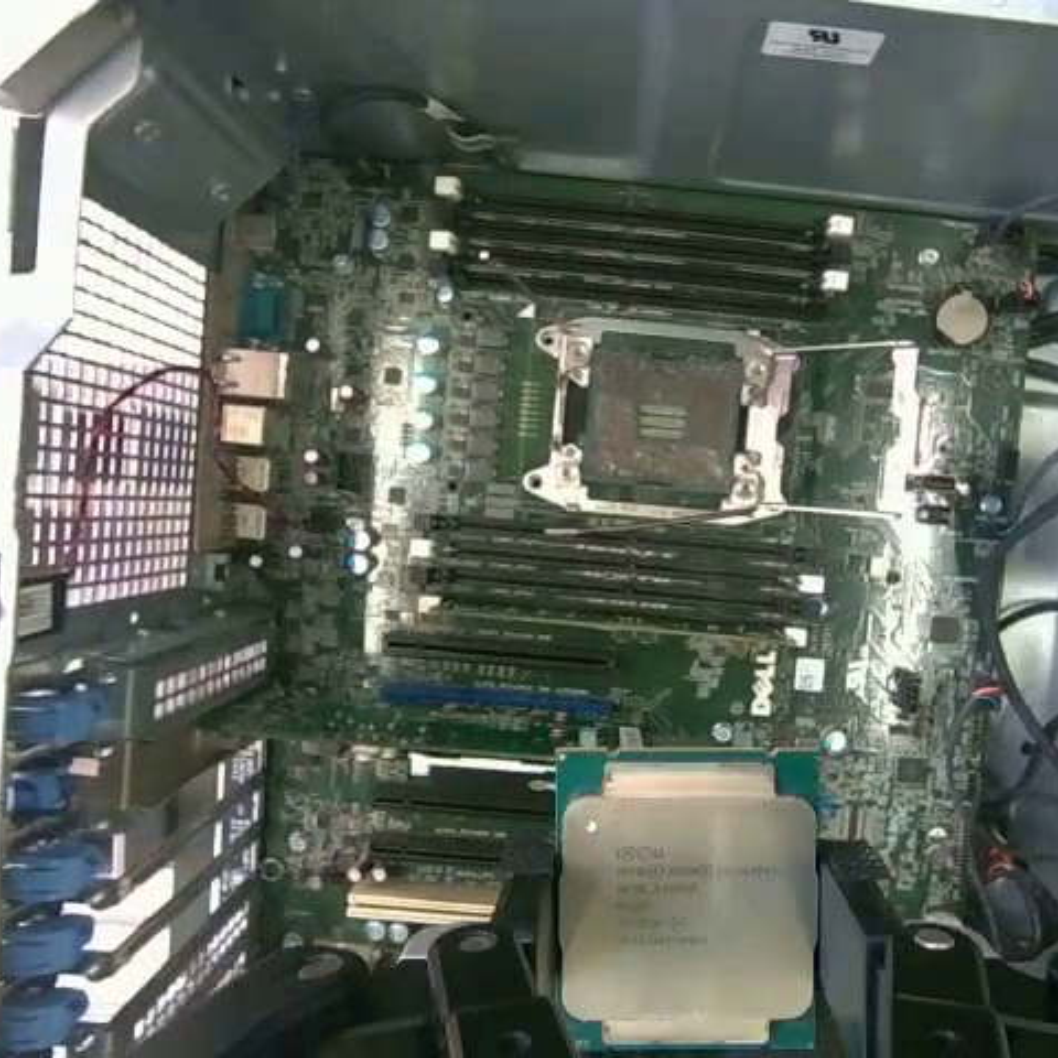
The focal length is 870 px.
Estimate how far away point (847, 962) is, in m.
0.120
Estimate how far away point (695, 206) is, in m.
0.343
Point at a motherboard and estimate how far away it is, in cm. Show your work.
Pixel: (600, 463)
Edges: (230, 547), (967, 588)
Span in pixels = sqrt((967 - 230)^2 + (588 - 547)^2) = 738 px
Real span: about 29.3 cm
Distance = focal length * real span / span in pixels = 870 * 29.3 / 738 = 34.5 cm
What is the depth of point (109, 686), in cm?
23.4
